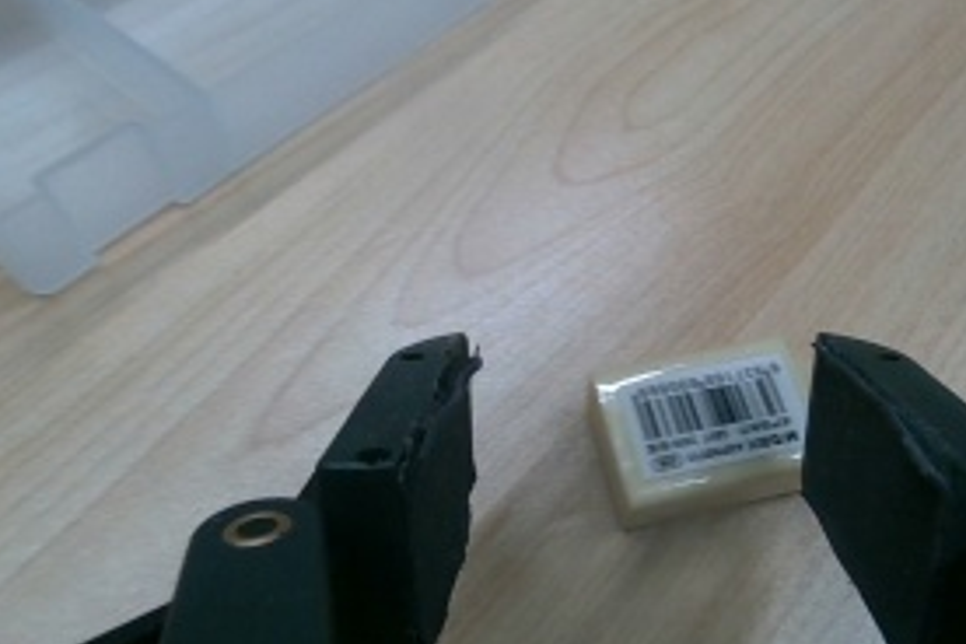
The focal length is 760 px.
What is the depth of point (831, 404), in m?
0.09
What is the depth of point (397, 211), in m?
0.14
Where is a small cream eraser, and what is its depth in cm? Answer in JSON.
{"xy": [698, 414], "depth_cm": 11.9}
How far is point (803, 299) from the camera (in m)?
0.14
